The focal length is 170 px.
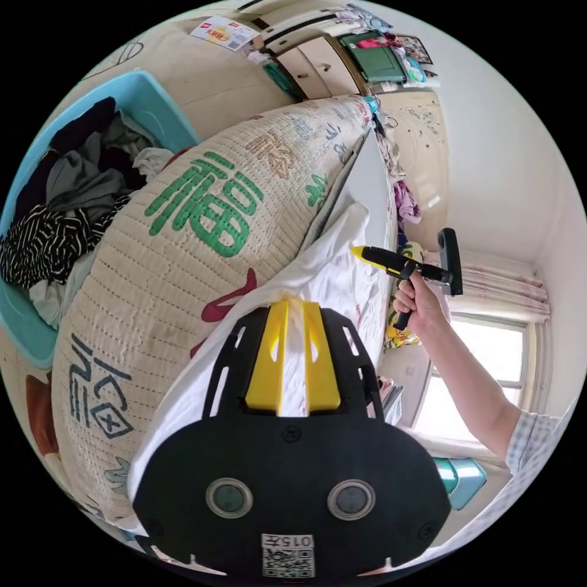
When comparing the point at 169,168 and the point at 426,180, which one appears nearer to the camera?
the point at 169,168

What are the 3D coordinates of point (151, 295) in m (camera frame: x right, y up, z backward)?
(-0.108, 0.003, -0.101)

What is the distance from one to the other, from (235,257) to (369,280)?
1.539ft

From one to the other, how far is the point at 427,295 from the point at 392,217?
1.314 meters

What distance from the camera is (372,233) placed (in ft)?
1.792

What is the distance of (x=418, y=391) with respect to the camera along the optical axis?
140.8cm

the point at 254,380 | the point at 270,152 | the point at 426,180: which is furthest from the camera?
the point at 426,180

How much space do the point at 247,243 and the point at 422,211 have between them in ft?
7.557

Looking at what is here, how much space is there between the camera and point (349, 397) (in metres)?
0.062

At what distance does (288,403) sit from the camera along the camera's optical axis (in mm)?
226

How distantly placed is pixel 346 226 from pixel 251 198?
0.199 metres

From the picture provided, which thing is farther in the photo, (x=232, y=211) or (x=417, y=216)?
(x=417, y=216)

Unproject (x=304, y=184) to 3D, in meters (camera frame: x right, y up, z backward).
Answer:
(0.013, 0.180, -0.237)

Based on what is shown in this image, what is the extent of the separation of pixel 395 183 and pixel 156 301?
6.339 ft

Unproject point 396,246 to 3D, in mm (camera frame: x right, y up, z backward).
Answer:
(987, 517, -1482)

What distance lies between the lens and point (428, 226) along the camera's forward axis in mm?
1687

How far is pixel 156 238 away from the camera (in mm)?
102

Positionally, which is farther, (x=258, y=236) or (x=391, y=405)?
(x=391, y=405)

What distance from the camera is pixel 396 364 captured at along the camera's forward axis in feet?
5.453

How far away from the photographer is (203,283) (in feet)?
0.442

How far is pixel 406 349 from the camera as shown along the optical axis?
1679mm

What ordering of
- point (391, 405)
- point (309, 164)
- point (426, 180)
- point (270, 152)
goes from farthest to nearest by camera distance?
1. point (426, 180)
2. point (391, 405)
3. point (309, 164)
4. point (270, 152)

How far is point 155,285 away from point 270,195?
161 mm
